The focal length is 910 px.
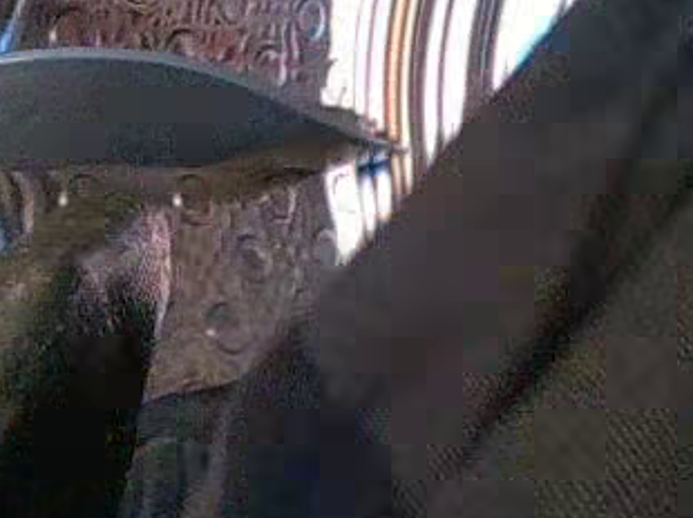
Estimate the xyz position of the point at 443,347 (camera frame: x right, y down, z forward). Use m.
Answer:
(0.012, 0.010, 0.108)

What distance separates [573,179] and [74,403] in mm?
68

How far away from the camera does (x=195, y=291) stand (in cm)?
41.4

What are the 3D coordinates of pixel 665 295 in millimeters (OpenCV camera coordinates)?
(37, 4, 105)

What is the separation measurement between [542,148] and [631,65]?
1.5 cm

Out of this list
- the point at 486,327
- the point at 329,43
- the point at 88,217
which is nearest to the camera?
the point at 88,217

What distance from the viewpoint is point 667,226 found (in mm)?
110

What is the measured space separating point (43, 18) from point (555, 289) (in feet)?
0.859

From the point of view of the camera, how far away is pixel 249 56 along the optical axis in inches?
16.96

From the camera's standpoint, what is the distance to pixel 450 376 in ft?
0.345

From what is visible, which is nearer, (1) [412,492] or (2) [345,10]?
(1) [412,492]

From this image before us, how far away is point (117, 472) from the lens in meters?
0.087

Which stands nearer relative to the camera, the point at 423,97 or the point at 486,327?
the point at 486,327

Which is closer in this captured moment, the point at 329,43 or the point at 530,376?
the point at 530,376

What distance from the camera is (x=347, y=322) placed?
12.0 centimetres

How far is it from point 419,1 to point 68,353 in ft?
1.535

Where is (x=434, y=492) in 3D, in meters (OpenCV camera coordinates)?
(0.009, 0.024, 0.094)

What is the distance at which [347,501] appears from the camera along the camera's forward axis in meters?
0.093

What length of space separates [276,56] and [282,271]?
0.110 metres

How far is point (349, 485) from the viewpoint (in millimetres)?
95

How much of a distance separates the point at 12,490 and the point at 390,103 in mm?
470

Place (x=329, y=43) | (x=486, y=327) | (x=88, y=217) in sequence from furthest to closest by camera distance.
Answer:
(x=329, y=43) > (x=486, y=327) > (x=88, y=217)

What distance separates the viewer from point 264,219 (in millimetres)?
450
